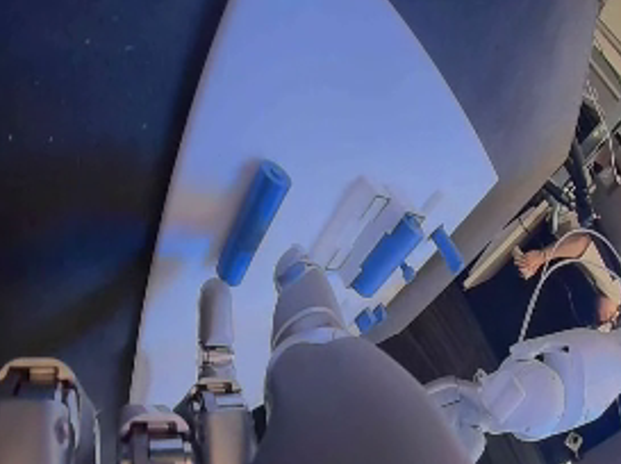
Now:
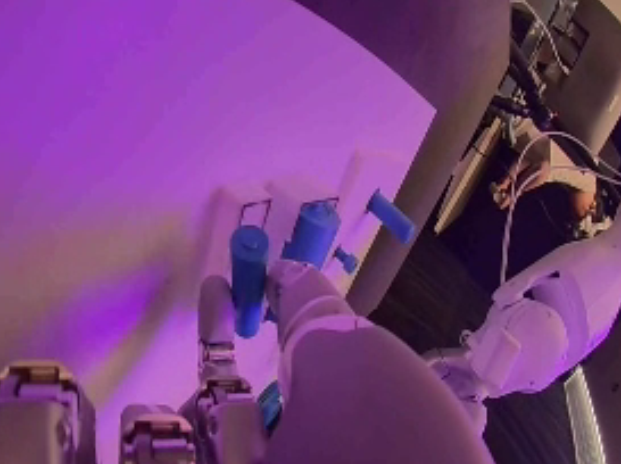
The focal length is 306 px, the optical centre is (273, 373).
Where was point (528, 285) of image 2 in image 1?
[541, 349]
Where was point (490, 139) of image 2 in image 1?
[534, 218]
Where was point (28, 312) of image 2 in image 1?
[236, 191]
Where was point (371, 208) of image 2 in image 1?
[433, 237]
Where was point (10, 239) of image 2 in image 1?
[257, 136]
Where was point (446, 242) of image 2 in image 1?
[471, 301]
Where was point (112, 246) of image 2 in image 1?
[297, 179]
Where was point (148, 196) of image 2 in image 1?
[328, 160]
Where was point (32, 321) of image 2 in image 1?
[234, 200]
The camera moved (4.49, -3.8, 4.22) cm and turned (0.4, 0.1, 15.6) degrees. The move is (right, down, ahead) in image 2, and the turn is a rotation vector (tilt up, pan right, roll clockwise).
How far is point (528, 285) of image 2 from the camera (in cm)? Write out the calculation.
In image 1: (541, 349)
Lens distortion: too large to triangulate
Depth by eye: about 28.0 cm
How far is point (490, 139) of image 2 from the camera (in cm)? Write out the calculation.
In image 1: (534, 218)
Lens distortion: too large to triangulate
Depth by eye: about 118.1 cm
